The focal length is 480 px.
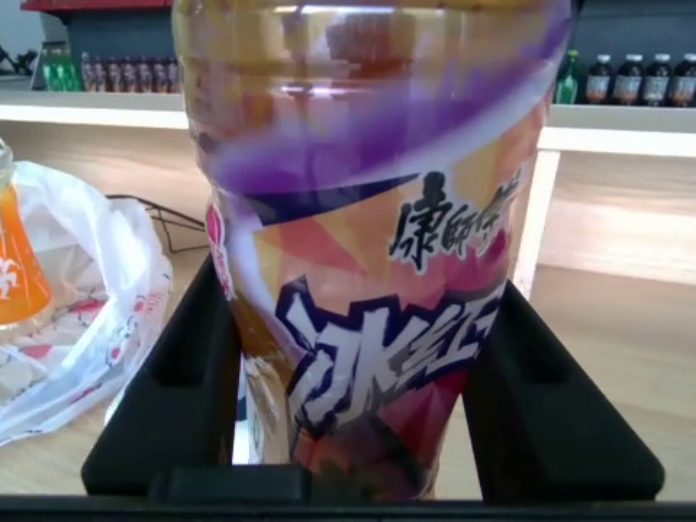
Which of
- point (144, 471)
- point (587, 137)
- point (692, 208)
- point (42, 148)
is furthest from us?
point (42, 148)

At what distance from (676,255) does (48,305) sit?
0.62m

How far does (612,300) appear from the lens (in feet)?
1.55

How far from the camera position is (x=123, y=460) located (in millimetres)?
62

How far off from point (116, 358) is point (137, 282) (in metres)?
0.07

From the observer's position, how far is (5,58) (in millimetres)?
2495

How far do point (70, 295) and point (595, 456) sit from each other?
1.674ft

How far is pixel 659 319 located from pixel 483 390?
17.25 inches

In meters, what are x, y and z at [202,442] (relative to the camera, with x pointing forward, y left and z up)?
(0.067, 0.021, -0.027)

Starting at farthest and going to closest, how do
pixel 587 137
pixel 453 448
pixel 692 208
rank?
pixel 692 208, pixel 587 137, pixel 453 448

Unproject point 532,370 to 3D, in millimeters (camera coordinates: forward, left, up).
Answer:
(87, -33, -20)

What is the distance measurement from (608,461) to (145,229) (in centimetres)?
45.0

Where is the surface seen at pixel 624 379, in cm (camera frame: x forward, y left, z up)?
(37.8, -21.0, -9.1)

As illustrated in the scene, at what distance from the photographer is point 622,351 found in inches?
16.03

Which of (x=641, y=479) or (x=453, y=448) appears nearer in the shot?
(x=641, y=479)

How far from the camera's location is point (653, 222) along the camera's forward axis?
48.4cm

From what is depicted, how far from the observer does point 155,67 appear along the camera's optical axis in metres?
1.67

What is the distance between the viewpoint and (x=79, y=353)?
0.36 m

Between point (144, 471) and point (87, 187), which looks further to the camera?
point (87, 187)

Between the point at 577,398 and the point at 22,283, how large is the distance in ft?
1.52

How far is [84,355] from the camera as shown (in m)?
0.36

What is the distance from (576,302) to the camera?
18.55 inches

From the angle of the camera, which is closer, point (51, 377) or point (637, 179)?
point (51, 377)
